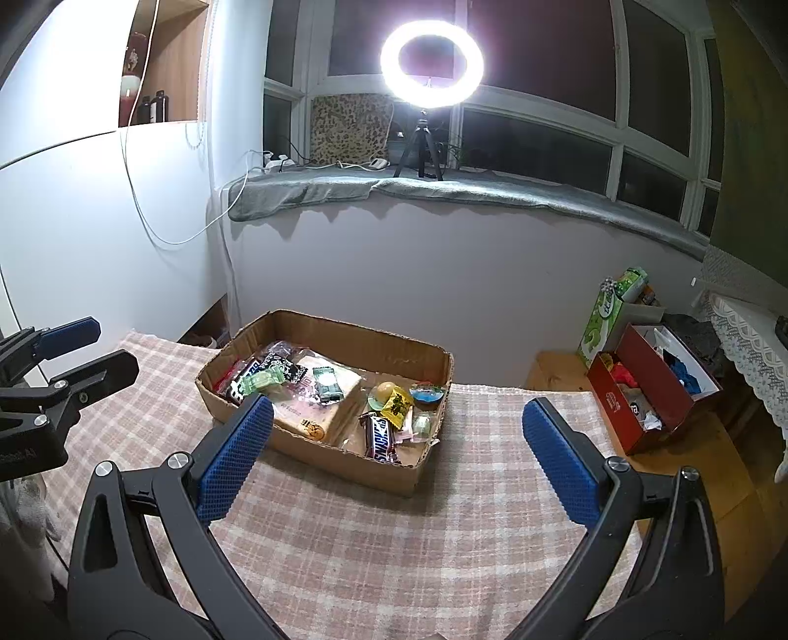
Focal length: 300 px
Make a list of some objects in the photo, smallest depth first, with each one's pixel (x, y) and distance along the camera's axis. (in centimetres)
1. snickers bar: [379, 437]; 27.9 cm
2. green snack packet: [257, 382]; 28.9 cm
3. bread package: [298, 409]; 29.1 cm
4. yellow snack packet: [396, 407]; 31.4 cm
5. brown cardboard box: [401, 360]; 37.7 cm
6. ring light: [405, 87]; 61.8 cm
7. green snack packet: [628, 287]; 63.9 cm
8. green carton: [613, 308]; 66.6 cm
9. black tripod: [422, 139]; 71.4 cm

